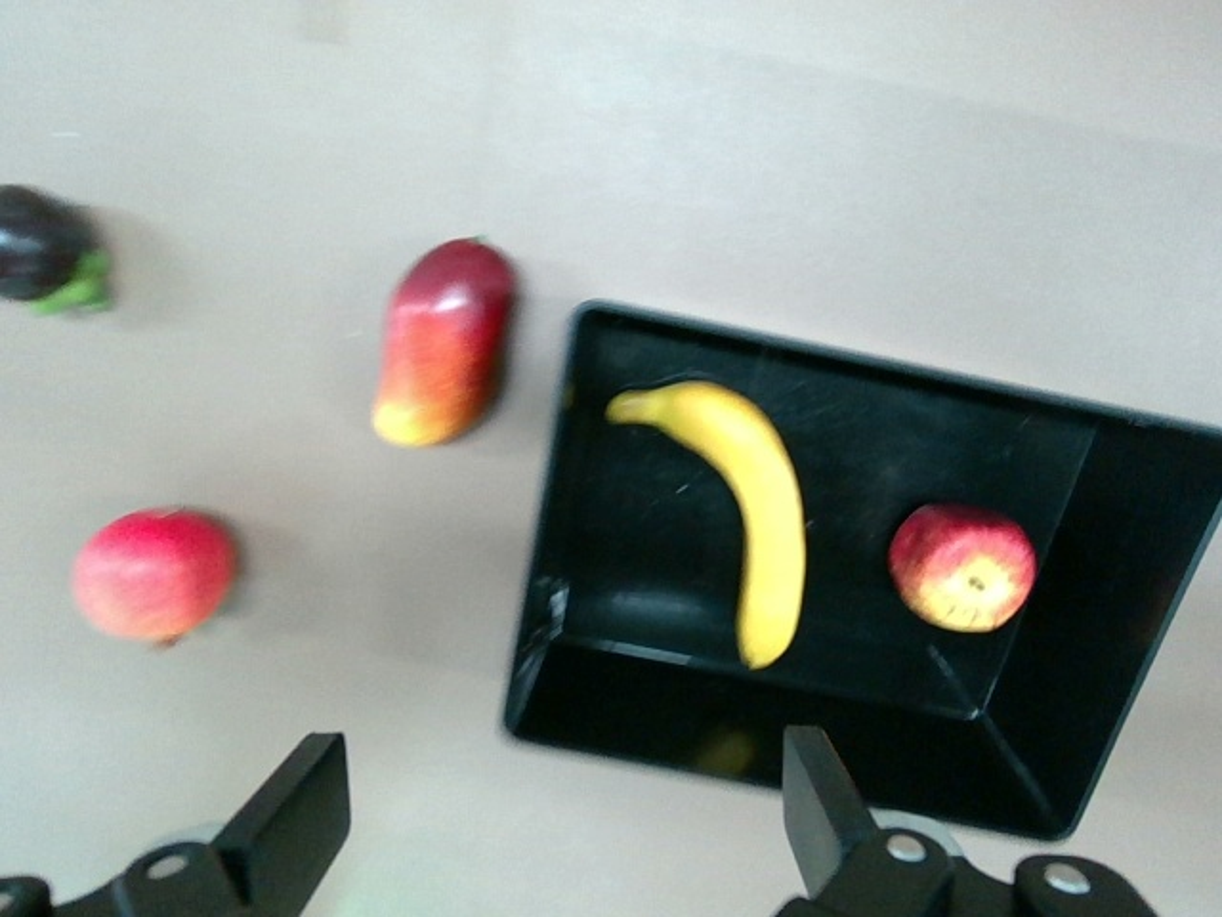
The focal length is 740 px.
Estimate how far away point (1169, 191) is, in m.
0.395
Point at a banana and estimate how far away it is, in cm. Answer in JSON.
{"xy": [707, 419], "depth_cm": 40.2}
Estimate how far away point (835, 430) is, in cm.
44.0
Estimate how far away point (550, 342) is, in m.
0.434
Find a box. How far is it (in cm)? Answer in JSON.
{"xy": [986, 730], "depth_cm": 48.1}
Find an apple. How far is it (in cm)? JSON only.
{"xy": [961, 562], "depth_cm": 39.4}
